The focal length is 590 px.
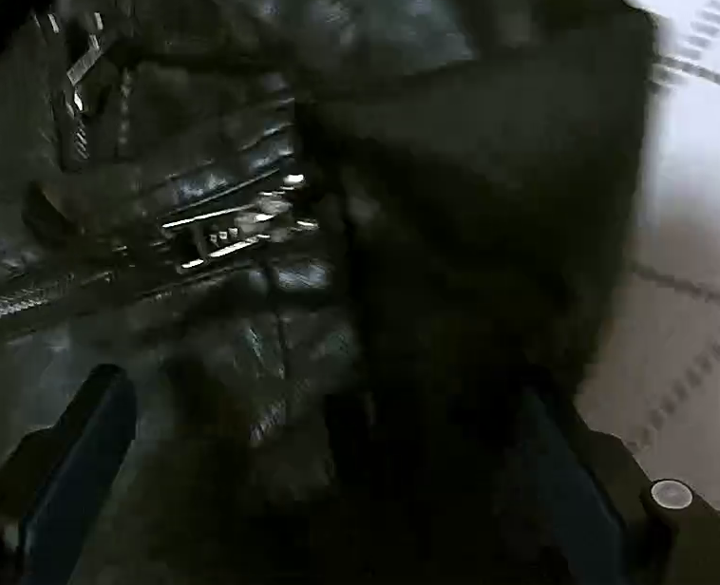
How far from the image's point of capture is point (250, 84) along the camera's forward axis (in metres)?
0.129

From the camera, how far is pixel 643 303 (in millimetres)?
120

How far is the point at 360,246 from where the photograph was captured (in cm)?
11.5

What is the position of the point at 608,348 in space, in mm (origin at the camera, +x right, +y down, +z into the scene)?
(56, 14, 122)

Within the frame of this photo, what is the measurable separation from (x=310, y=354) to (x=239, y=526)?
0.146 feet

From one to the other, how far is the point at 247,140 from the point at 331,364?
4.9cm

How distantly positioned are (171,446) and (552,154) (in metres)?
0.104

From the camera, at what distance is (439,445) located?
4.42 inches

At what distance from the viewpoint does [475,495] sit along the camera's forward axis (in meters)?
0.110

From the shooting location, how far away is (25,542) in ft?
0.204

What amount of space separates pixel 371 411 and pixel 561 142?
0.064 metres

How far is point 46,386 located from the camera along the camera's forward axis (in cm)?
14.1

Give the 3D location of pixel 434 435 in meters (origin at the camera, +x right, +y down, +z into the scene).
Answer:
(0.015, 0.028, 0.113)

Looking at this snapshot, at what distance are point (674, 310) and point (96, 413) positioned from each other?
4.73 inches

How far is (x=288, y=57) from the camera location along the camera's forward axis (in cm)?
12.6

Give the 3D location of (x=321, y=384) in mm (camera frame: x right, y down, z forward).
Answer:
(-8, 19, 118)

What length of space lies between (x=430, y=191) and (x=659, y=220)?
0.183ft

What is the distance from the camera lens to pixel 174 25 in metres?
0.132
